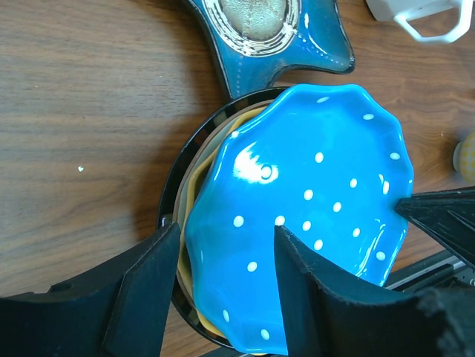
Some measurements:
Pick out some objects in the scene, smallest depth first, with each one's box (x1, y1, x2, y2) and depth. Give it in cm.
yellow plate: [180, 107, 265, 338]; 16.0 cm
black plate: [157, 87, 287, 348]; 17.7 cm
blue ceramic spoon rest: [187, 0, 354, 98]; 25.8 cm

